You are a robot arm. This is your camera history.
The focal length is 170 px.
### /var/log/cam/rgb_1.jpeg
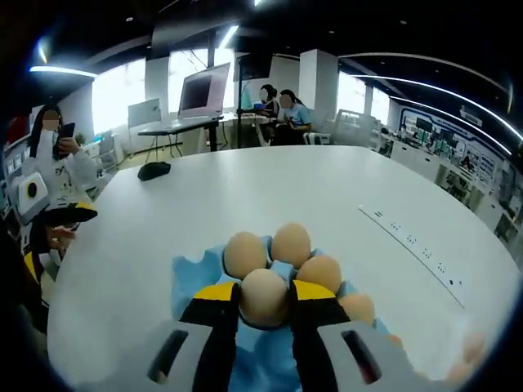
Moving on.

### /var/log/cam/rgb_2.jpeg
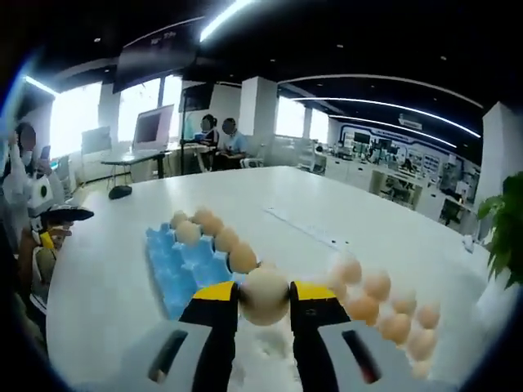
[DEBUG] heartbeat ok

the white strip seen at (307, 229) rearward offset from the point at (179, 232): 14.8 centimetres
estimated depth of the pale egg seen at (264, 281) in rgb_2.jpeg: 10.3 centimetres
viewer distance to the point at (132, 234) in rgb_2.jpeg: 29.1 centimetres
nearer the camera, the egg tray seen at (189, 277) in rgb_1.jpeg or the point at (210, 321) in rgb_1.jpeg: the point at (210, 321) in rgb_1.jpeg
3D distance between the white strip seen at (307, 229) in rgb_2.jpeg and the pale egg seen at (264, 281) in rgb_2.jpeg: 31.6 centimetres
